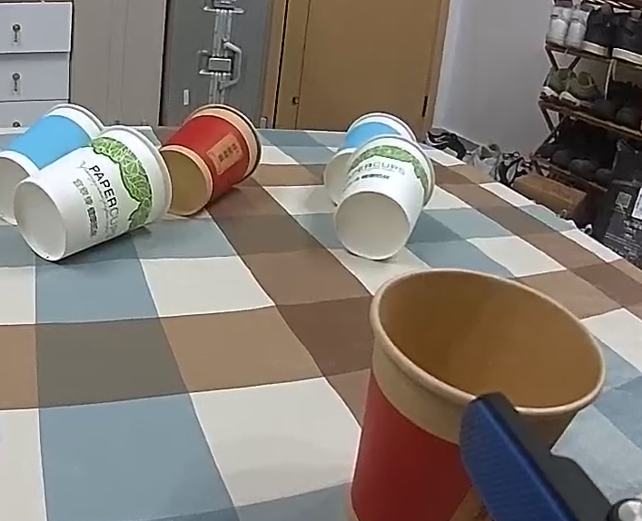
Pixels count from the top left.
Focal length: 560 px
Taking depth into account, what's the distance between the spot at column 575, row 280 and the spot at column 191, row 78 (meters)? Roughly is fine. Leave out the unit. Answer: 1.5
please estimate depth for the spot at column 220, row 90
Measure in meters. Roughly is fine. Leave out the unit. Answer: 1.8
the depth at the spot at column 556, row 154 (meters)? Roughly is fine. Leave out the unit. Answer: 1.9
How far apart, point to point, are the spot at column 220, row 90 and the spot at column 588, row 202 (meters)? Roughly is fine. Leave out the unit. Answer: 1.3
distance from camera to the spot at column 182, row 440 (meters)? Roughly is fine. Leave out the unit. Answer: 0.2
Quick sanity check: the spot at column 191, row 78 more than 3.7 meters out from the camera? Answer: Nope
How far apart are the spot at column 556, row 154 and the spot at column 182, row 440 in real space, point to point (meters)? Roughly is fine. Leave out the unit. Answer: 2.0
